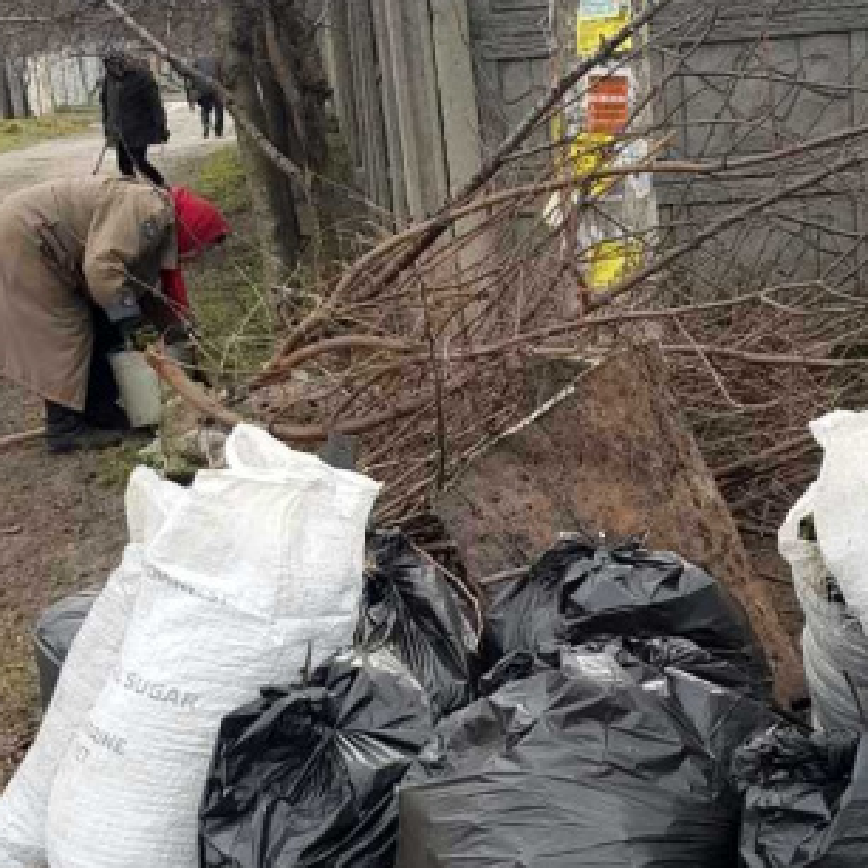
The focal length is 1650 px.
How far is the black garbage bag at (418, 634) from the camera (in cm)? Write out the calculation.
Opposite edges: (370, 531), (448, 713)
True size ≈ 39.9 cm
Size in pixels = √((448 − 370)² + (713 − 531)²) = 198 px
Depth = focal length × true size ÷ size in pixels = 1650 × 39.9 ÷ 198 = 332.5 cm
